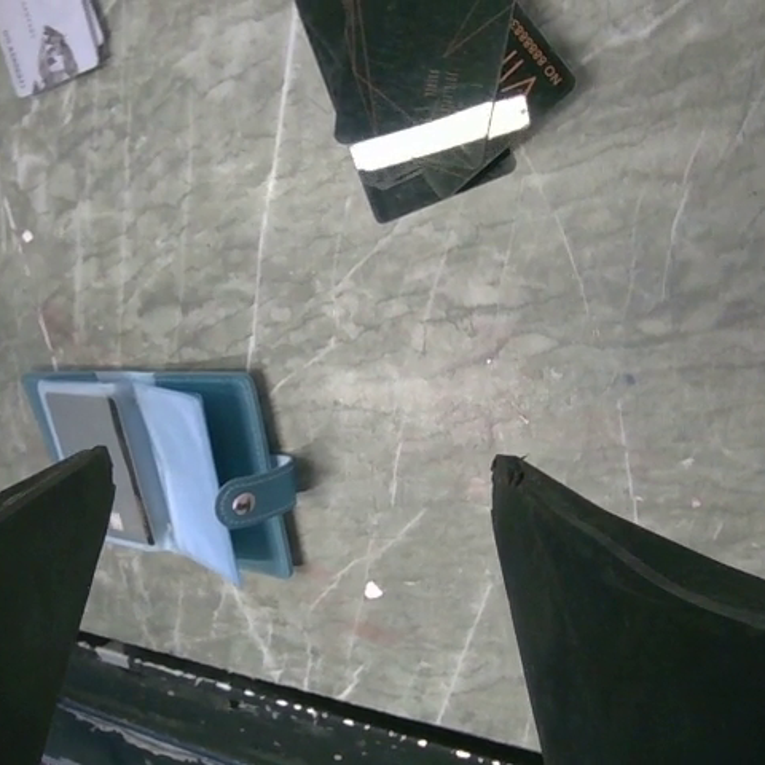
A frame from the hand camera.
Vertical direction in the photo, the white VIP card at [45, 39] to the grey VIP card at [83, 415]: down.
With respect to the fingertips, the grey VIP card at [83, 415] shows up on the left side of the frame.
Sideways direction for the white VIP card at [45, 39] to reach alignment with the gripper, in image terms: right.
